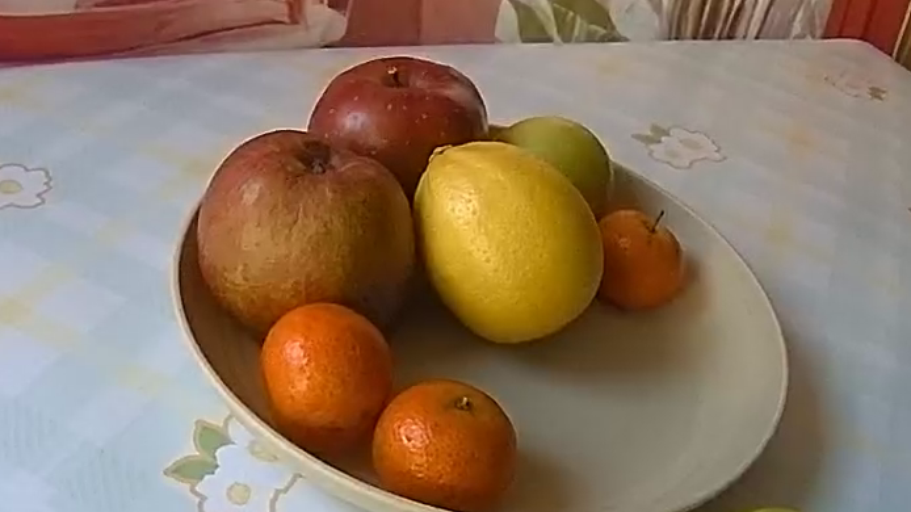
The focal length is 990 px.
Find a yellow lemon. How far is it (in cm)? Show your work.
Pixel: (512, 247)
Endpoints: (497, 142), (522, 341)
Size in pixels = √((522 - 497)² + (341 - 142)²) = 201 px
Actual size ≈ 6.0 cm
Distance from the camera = focal length × actual size / size in pixels = 990 × 6.0 / 201 = 29.6 cm
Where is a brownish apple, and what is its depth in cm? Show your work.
Pixel: (301, 223)
Endpoints: (197, 237), (412, 223)
Size in pixels = √((412 - 197)² + (237 - 223)²) = 215 px
Actual size ≈ 6.2 cm
Distance from the camera = focal length × actual size / size in pixels = 990 × 6.2 / 215 = 28.5 cm
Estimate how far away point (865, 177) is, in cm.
44.7
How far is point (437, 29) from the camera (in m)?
0.621
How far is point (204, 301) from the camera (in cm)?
28.4
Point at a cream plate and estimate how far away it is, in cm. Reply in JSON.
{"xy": [635, 418], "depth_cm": 29.4}
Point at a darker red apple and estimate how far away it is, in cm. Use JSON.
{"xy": [395, 110], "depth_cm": 30.6}
